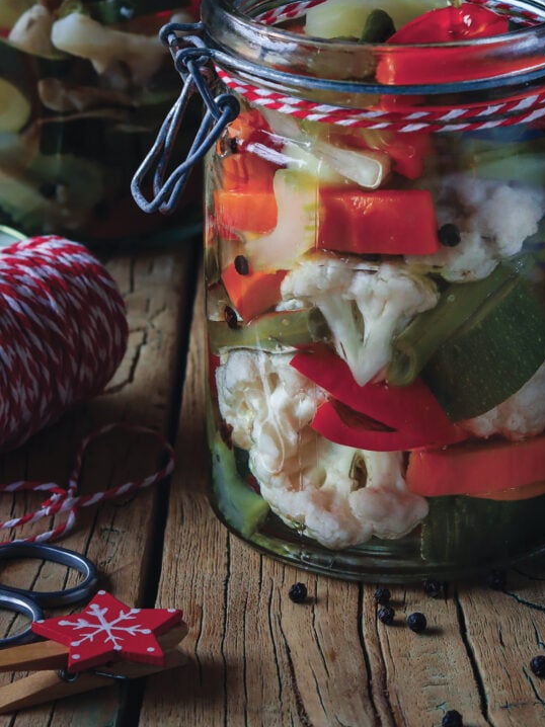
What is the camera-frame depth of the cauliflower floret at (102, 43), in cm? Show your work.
Opposite edges: (51, 29), (165, 62)
Actual span across the view: about 3.6 cm
Apparent span = sqrt((165 - 51)^2 + (62 - 29)^2) = 119 px
Focal length: about 2700 px
Distance = focal length * actual span / apparent span = 2700 * 3.6 / 119 = 81.7 cm
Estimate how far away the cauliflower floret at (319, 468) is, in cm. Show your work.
Opposite edges: (215, 369), (405, 536)
Actual span across the view: about 6.3 cm
Apparent span = sqrt((405 - 215)^2 + (536 - 369)^2) = 253 px
Distance = focal length * actual span / apparent span = 2700 * 6.3 / 253 = 67.2 cm
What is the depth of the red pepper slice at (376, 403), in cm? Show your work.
Opposite edges: (292, 367), (457, 430)
Actual span across the view: about 4.3 cm
Apparent span = sqrt((457 - 292)^2 + (430 - 367)^2) = 177 px
Distance = focal length * actual span / apparent span = 2700 * 4.3 / 177 = 65.6 cm
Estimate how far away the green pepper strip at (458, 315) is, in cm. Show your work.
Opposite edges: (385, 380), (504, 265)
Actual span across the view: about 4.0 cm
Apparent span = sqrt((504 - 385)^2 + (380 - 265)^2) = 165 px
Distance = focal length * actual span / apparent span = 2700 * 4.0 / 165 = 65.5 cm
